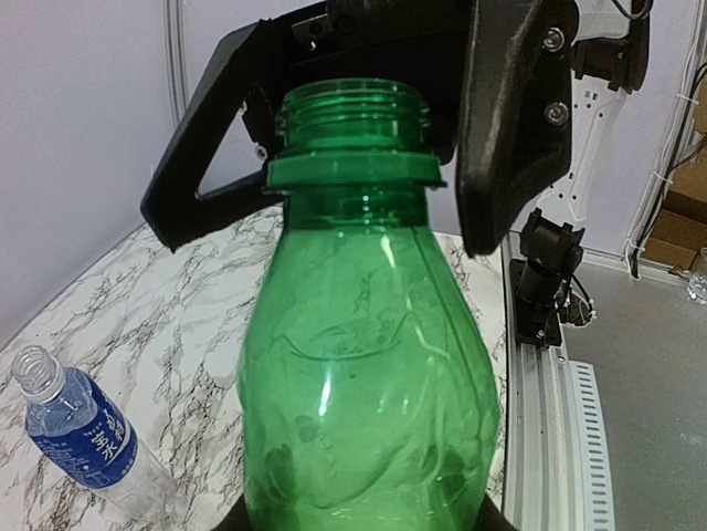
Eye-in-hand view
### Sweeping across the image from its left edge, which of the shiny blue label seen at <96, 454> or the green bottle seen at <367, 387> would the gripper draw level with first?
The shiny blue label.

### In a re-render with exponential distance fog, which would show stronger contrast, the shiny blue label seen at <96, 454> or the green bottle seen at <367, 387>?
The green bottle.

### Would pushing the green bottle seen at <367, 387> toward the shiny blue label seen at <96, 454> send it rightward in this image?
No.

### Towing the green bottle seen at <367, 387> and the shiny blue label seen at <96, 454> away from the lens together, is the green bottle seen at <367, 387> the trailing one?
Yes.

